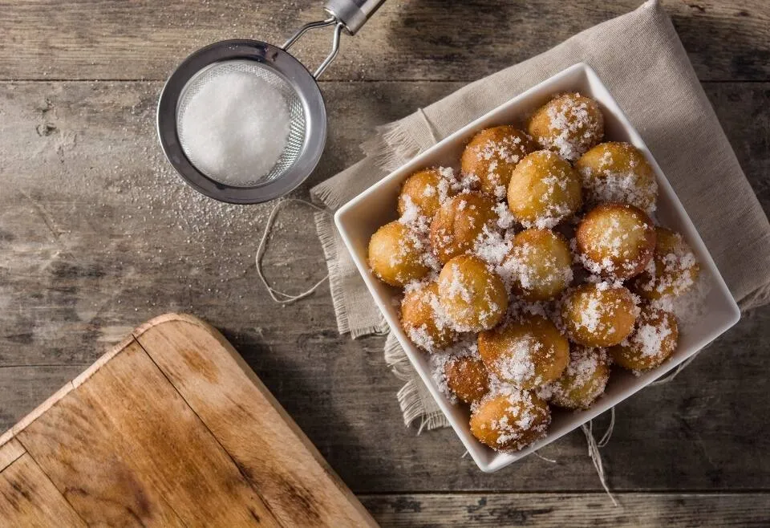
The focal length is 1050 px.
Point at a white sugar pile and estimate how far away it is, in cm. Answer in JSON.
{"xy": [235, 127], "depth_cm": 57.8}
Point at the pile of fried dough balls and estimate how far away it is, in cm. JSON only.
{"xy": [534, 269], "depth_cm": 48.0}
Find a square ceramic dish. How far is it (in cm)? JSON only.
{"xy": [447, 156], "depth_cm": 51.9}
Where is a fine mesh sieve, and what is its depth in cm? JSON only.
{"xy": [273, 81], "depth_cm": 58.7}
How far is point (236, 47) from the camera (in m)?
0.578
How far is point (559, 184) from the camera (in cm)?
48.2
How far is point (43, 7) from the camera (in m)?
0.611
